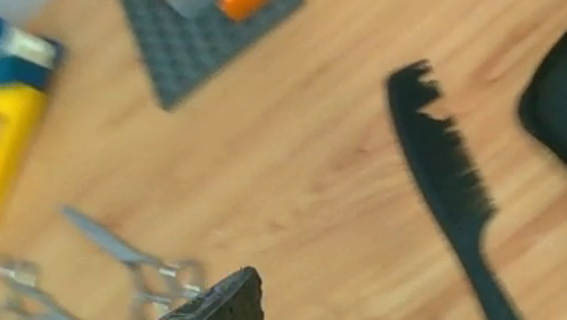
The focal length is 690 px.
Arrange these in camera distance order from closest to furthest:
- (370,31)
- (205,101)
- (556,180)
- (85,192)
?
(556,180), (370,31), (205,101), (85,192)

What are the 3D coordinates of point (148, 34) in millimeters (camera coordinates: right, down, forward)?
(-96, -93, 555)

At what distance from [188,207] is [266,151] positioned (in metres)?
0.067

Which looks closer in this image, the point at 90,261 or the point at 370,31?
the point at 370,31

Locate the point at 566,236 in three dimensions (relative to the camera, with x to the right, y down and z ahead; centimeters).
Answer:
(14.3, 3.8, 33.2)

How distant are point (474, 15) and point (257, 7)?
160 millimetres

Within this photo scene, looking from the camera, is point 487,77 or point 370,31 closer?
point 487,77

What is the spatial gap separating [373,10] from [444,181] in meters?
0.134

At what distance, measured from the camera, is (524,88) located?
1.152 feet

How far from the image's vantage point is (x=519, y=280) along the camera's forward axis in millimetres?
338

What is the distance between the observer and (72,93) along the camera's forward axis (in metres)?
0.593

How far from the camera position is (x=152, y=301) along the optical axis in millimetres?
471

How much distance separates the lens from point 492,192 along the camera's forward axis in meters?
0.363

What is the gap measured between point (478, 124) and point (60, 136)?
34.1cm

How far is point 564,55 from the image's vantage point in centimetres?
34.5

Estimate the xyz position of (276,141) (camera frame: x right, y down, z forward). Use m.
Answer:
(-0.003, -0.012, 0.461)

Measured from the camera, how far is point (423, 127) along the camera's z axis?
1.315 ft

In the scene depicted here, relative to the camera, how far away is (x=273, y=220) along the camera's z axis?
44.1 cm

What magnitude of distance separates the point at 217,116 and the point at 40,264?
0.568ft

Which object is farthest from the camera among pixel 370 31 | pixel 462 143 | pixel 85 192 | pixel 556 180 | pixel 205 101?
pixel 85 192

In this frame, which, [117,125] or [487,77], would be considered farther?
[117,125]

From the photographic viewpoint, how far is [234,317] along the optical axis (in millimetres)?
128

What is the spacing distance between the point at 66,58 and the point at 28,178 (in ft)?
0.337
